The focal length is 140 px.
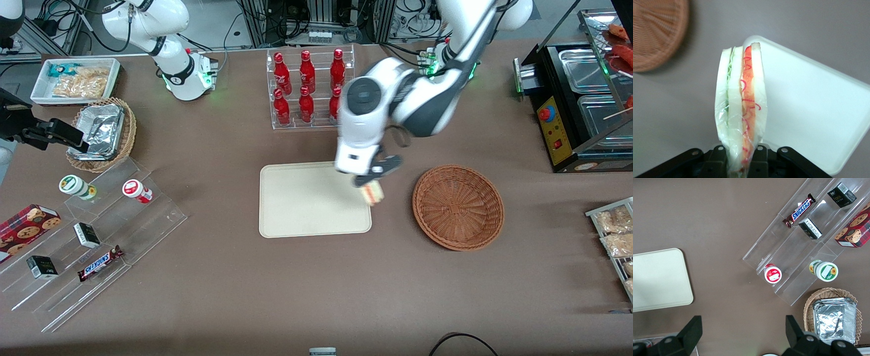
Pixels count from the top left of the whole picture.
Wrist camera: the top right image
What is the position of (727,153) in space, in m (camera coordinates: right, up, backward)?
(-0.021, -0.052, -0.120)

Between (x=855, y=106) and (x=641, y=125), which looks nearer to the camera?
(x=855, y=106)

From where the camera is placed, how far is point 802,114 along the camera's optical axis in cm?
38.3

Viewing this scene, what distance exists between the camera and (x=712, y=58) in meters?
0.373

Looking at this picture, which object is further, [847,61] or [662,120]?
[662,120]

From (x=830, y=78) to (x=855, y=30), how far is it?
0.122 metres

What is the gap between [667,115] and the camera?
0.414m

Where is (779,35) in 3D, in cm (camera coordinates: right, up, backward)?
(6.6, 13.7, -35.3)

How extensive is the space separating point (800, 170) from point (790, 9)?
355mm

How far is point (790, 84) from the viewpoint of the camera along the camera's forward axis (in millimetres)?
371

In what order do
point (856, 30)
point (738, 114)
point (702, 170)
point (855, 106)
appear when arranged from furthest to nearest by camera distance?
1. point (855, 106)
2. point (856, 30)
3. point (738, 114)
4. point (702, 170)

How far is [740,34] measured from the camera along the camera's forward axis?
35.9 centimetres

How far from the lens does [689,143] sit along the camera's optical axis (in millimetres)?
427

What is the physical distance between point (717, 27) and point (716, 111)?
29.0 cm

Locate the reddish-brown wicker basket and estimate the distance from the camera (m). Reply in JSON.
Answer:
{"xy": [655, 33], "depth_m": 0.357}

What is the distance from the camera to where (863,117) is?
373 millimetres

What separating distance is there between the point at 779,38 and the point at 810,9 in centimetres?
9.5

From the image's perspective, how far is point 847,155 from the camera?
1.298 feet

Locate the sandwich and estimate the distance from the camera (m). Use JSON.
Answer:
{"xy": [741, 107], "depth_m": 0.132}
